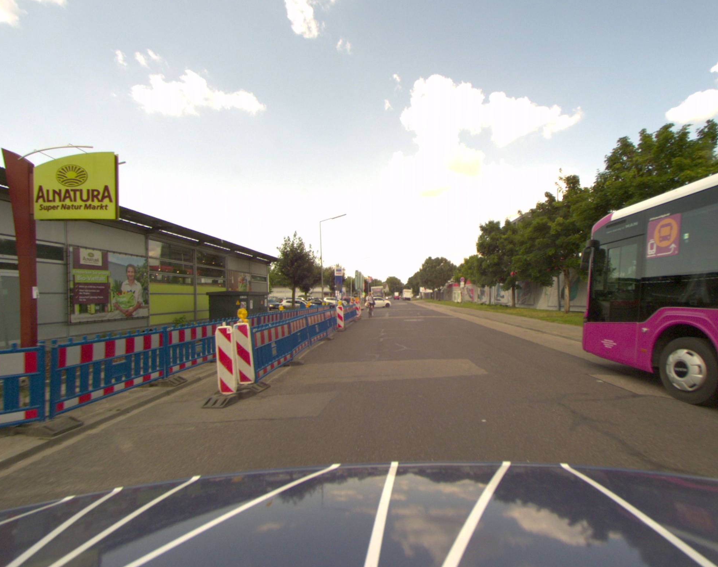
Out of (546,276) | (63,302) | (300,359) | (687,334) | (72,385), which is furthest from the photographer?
(546,276)

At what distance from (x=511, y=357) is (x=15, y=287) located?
14.7 metres

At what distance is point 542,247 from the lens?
21112mm

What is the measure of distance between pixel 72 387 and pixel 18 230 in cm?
719

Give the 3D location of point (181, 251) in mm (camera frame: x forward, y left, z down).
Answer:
(22537, 11041, -1985)

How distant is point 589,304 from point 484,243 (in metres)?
24.8

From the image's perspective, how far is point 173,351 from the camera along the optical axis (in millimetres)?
7052

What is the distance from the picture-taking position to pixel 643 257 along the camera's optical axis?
5121mm

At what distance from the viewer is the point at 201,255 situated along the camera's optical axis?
75.9 feet

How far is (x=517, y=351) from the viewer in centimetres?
905

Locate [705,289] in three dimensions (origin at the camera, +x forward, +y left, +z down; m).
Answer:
(4.12, -4.89, 0.09)

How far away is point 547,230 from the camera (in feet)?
67.3

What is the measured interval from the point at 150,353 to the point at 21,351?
7469 millimetres

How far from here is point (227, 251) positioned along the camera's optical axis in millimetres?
23569

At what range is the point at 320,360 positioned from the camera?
29.6 feet

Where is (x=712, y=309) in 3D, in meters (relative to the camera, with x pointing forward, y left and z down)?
(3.99, -4.86, 0.35)

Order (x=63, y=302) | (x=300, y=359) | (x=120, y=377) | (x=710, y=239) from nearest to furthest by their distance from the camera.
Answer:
(x=710, y=239), (x=120, y=377), (x=300, y=359), (x=63, y=302)

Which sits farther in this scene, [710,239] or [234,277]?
[234,277]

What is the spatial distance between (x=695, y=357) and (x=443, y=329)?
36.7ft

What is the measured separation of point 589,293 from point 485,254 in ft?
82.7

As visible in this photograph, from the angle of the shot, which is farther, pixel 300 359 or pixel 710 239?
pixel 300 359

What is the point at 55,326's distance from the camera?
1229 centimetres

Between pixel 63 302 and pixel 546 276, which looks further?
pixel 546 276
